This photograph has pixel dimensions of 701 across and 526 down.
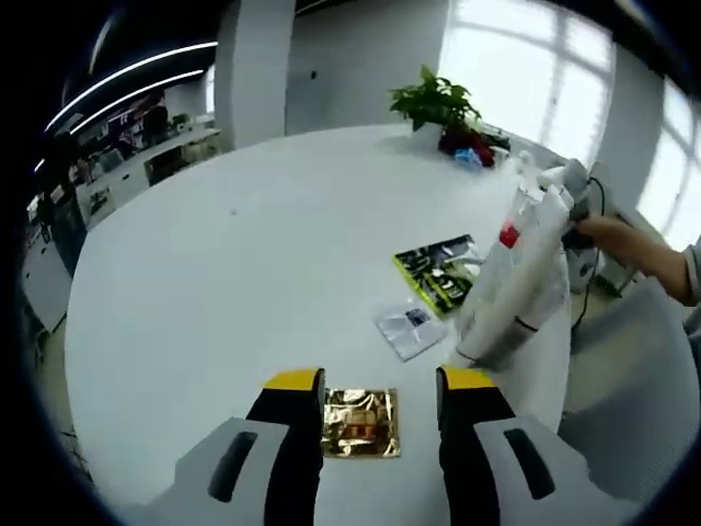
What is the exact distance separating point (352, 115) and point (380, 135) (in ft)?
5.314

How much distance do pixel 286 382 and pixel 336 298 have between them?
0.572ft

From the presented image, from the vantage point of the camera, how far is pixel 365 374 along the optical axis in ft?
0.650

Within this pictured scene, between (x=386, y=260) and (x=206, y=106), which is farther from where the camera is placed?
(x=206, y=106)

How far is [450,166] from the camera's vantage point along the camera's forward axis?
0.736m

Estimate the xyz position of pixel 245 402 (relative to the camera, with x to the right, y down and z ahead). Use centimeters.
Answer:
(-11.3, 11.8, 15.9)

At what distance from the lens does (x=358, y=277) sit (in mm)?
288

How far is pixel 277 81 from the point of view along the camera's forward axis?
5.717 ft

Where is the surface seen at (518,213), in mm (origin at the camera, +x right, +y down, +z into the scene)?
(113, -44, 151)

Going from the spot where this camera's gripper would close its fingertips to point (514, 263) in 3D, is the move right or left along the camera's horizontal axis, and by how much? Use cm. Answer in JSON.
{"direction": "right", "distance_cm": 9.1}

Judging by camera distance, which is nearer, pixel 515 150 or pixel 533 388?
pixel 533 388

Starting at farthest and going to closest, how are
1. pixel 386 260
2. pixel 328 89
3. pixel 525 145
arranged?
pixel 328 89
pixel 525 145
pixel 386 260

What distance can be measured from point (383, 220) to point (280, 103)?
8.665ft

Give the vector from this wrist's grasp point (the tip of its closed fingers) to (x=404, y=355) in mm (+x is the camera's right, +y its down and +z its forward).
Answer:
(33, 33, 90)

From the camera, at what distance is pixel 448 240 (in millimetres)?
362

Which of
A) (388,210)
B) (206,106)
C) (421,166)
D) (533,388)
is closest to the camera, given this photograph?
(533,388)

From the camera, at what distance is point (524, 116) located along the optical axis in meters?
1.385

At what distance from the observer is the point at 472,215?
45.6 centimetres

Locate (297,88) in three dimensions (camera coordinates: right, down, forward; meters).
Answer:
(-0.976, -2.339, 2.187)

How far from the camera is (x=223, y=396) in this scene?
0.158 m

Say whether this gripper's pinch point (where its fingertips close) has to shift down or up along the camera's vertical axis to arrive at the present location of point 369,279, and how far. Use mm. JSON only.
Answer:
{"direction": "up", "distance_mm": 38}

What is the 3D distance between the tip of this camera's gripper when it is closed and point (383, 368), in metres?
0.091

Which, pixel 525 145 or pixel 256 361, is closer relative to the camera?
pixel 256 361

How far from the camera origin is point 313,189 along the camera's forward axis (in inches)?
18.38

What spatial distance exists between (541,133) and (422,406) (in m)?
2.315

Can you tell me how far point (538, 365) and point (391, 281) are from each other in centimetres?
21.6

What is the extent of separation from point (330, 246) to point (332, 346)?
0.519 feet
